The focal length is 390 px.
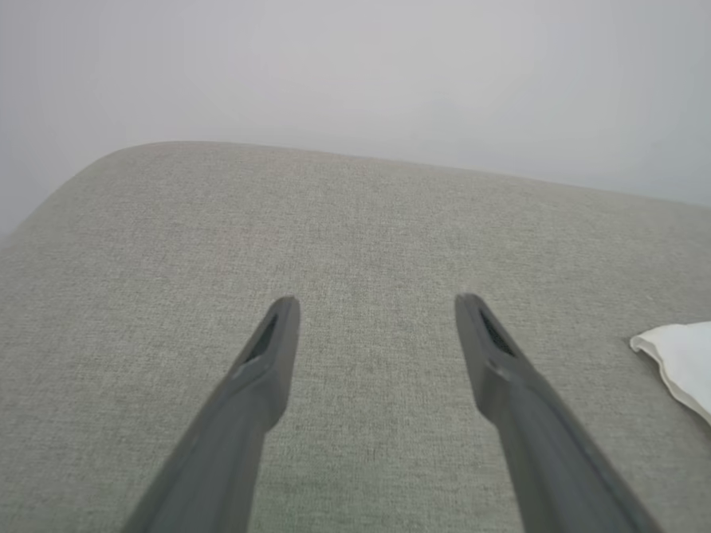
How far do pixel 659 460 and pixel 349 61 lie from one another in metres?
0.440

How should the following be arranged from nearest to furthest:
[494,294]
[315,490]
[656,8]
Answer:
[315,490] → [494,294] → [656,8]

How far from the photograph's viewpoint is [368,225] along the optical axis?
0.909 ft

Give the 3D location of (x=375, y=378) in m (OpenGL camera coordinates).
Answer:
(0.010, -0.055, -0.194)

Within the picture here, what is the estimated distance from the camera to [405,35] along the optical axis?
0.410m

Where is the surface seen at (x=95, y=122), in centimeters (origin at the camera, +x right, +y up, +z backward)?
(-32.3, 17.9, -48.4)

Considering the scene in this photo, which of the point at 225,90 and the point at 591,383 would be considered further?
the point at 225,90

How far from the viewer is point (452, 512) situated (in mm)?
156

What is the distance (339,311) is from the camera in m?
0.221

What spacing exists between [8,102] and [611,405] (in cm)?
66.6

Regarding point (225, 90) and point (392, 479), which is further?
point (225, 90)

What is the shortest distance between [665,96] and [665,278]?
35.6 centimetres

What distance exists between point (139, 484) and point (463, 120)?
0.472 metres

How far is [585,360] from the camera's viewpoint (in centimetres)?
19.8

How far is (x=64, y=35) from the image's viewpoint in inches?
16.29

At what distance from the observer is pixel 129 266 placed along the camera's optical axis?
0.250 meters

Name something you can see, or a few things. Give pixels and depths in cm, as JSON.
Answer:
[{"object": "pale wall", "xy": [382, 51], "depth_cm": 42.3}]

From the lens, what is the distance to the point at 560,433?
0.060 metres
